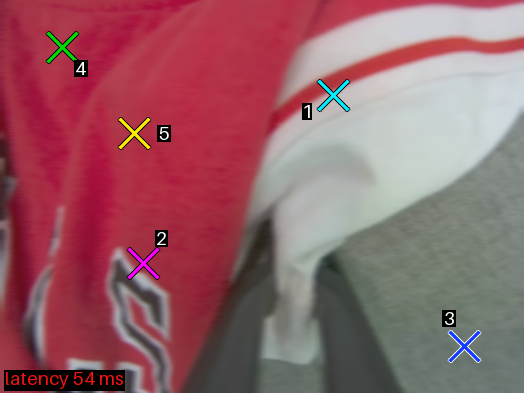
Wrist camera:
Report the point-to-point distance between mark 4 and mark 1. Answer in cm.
7.8 cm

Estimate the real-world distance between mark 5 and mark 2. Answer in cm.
3.3 cm

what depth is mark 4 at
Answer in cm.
8.7 cm

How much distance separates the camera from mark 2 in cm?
7.9 cm

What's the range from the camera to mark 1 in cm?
6.9 cm

